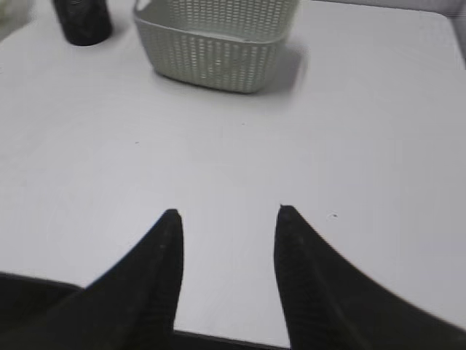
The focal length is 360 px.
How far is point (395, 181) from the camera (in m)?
0.405
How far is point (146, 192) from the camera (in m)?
0.394
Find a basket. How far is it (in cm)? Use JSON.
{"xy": [217, 44], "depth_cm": 42.3}
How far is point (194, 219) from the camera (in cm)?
37.3
